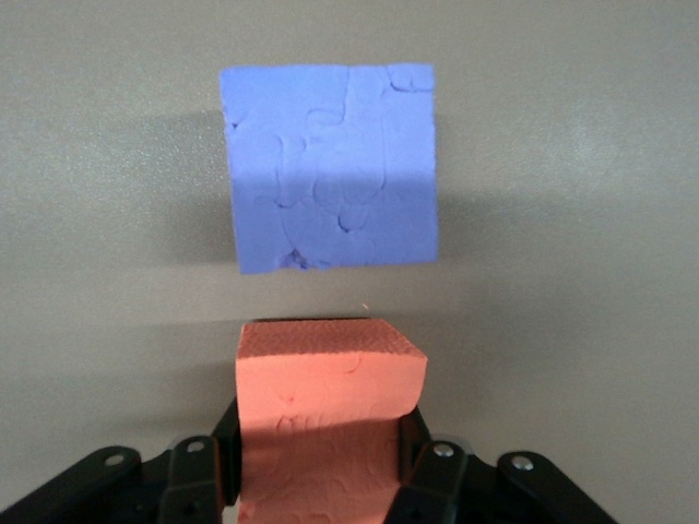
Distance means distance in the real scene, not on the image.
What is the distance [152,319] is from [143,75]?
0.10 m

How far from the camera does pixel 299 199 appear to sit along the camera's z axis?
124mm

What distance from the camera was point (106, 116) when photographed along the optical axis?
165 mm

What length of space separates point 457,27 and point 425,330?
13.4 cm

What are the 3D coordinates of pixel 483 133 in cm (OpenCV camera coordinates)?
(5.8, -5.9, 18.8)

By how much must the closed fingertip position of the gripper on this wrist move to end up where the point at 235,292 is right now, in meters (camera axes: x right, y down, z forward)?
(-0.041, -0.051, 0.019)

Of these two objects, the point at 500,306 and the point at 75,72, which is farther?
the point at 500,306

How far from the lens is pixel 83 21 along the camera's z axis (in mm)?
159

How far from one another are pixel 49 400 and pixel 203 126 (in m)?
0.13

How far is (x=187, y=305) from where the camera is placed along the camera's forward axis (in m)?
0.18

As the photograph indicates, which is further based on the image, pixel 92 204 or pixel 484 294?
pixel 484 294

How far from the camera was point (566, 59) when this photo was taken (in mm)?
188

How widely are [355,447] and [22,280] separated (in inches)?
5.86

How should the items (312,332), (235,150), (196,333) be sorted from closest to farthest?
1. (235,150)
2. (312,332)
3. (196,333)

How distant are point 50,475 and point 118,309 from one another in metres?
0.08

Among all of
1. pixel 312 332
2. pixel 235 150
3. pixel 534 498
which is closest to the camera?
pixel 534 498

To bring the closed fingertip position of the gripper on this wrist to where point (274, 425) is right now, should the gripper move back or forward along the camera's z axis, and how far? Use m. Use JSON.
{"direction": "back", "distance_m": 0.036}

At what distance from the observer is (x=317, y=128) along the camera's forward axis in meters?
0.12

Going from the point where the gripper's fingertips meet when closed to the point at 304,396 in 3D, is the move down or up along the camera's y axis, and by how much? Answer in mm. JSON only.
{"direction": "up", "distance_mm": 23}

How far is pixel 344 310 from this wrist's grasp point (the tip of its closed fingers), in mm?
51

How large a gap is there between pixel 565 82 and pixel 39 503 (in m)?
0.23

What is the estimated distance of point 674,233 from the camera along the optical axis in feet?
0.69

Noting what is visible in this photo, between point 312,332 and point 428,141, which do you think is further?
point 312,332

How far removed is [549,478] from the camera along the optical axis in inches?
4.02

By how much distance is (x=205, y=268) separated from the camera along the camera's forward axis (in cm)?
18.0

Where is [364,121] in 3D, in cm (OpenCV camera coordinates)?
(0.3, -4.2, 12.3)

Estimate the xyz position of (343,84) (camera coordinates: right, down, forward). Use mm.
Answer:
(-3, -52, 120)
